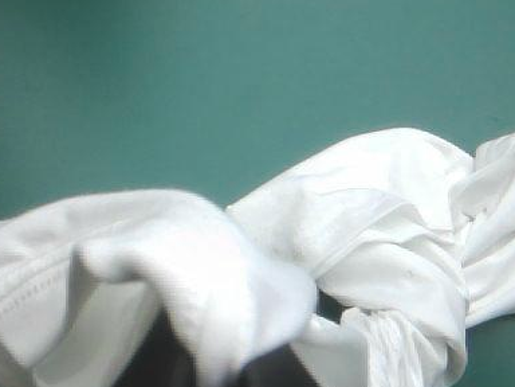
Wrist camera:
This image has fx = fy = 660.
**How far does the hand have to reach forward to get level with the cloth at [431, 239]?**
27.3 cm.

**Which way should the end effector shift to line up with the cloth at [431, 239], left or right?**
Right.

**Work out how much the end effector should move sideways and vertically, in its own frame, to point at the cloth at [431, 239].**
Right by 13.8 cm; down by 11.7 cm.

